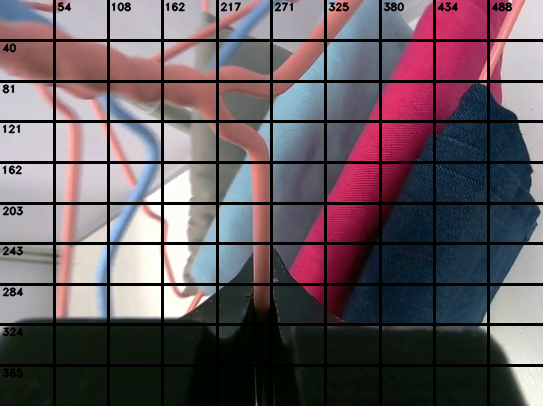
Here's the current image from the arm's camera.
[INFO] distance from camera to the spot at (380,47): 10 in.
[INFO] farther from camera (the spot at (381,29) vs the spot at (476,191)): The spot at (381,29).
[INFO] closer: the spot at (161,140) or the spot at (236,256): The spot at (236,256).
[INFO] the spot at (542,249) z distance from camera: 13 in.
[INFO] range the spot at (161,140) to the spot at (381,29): 18 in.
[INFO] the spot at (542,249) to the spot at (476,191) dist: 10 in.
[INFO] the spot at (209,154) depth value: 11 in.
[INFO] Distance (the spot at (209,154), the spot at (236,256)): 4 in.
